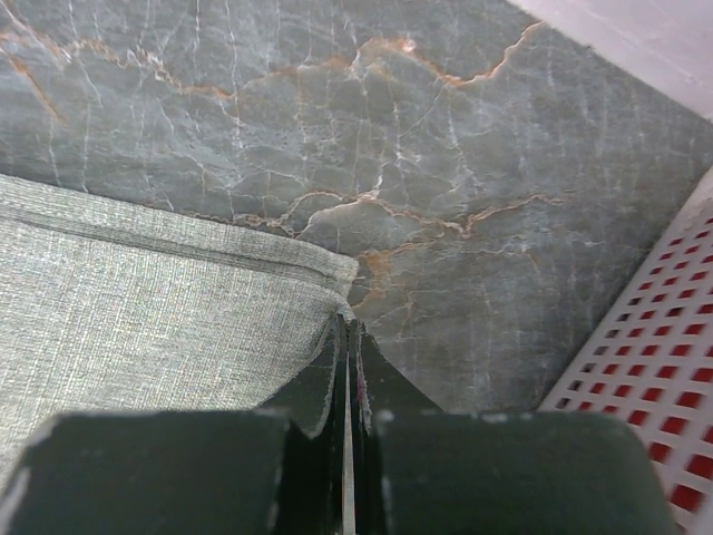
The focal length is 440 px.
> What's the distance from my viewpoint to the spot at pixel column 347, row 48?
About 17.3 cm.
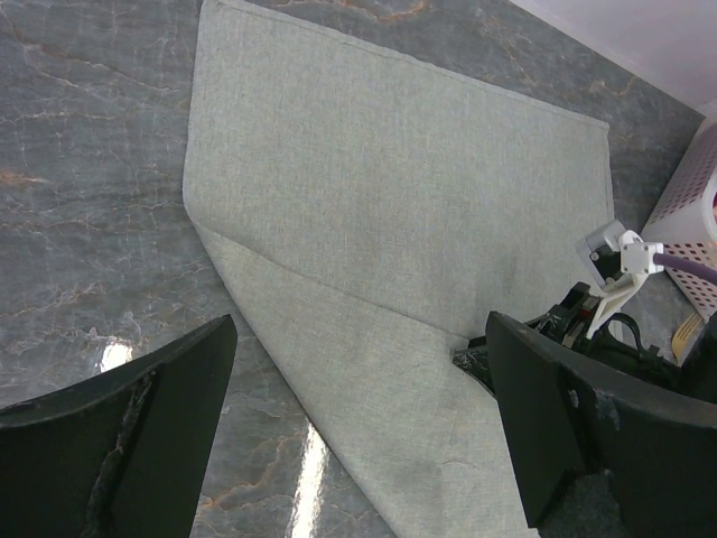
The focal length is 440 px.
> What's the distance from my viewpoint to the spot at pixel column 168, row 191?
About 34.3 cm.
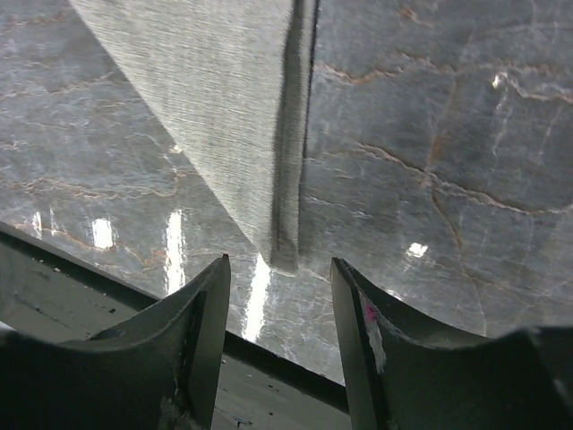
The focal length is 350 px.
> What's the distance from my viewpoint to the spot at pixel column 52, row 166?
About 21.9 cm.
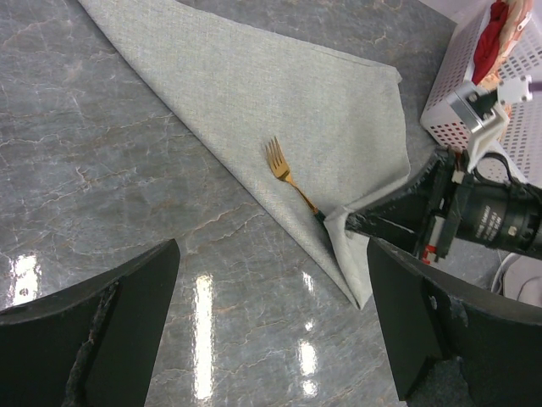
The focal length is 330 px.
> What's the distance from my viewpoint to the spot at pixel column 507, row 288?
About 61.0 cm.
